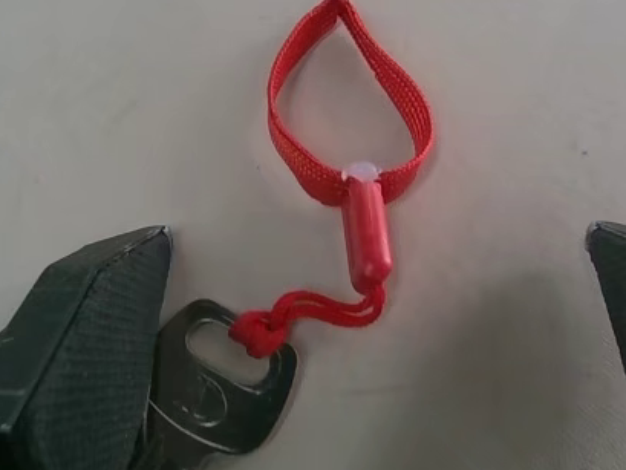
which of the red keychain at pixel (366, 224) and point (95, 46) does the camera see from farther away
Point (95, 46)
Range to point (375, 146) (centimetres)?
About 11.4 centimetres
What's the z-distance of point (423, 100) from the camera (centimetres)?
About 11.1 centimetres
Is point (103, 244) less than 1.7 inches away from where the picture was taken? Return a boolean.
False
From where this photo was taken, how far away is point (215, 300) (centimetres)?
About 10.5 centimetres
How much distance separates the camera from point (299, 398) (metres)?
About 0.098 metres
